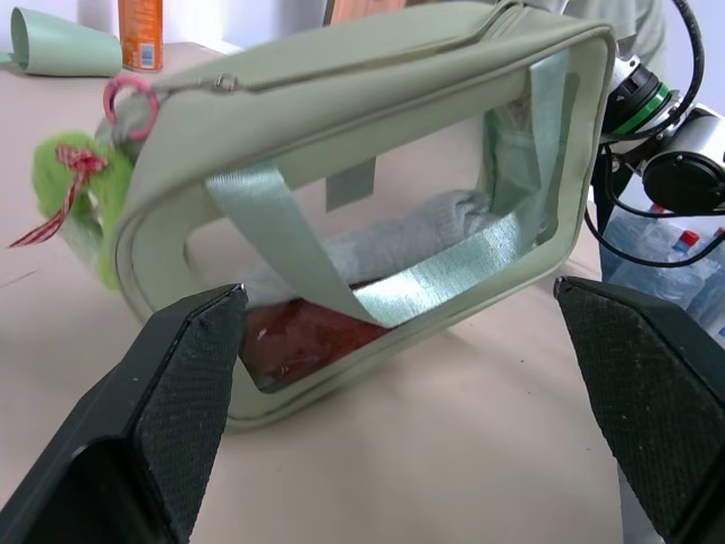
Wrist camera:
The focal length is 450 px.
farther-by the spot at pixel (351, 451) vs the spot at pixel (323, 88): 7 centimetres
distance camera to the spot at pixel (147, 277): 16 centimetres
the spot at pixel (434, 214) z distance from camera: 25 centimetres
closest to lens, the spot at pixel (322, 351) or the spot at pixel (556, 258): the spot at pixel (322, 351)
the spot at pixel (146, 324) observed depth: 8 centimetres
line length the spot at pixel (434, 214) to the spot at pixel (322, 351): 10 centimetres
